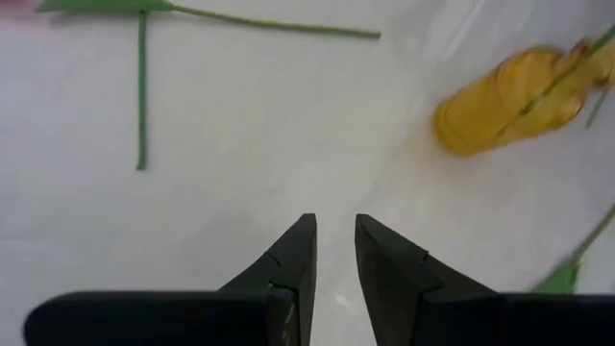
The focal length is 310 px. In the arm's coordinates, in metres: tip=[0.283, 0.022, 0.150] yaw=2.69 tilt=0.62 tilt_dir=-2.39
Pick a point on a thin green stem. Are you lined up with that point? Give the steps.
Thin green stem: pixel (594, 111)
Spot straight below the gripper: (277, 240)
Gap right in the picture ≈ 0.360 m
Gap up in the picture ≈ 0.143 m
Picture right, in the arm's axes = (cos(yaw), sin(yaw)) = (cos(2.69), sin(2.69)) = (-0.900, 0.436)
Picture up, in the arm's axes = (-sin(yaw), cos(yaw)) = (-0.436, -0.900)
Move = gap right · picture right + gap up · picture up = 0.360 · (-0.900, 0.436) + 0.143 · (-0.436, -0.900) = (-0.386, 0.028) m
New position = tip + move = (0.283, 0.022) + (-0.386, 0.028) = (-0.103, 0.050) m
Distance to move = √((-0.386)² + 0.028²) = 0.387 m
Lined up (within 0.02 m)? 0.387 ≥ 0.02, so no
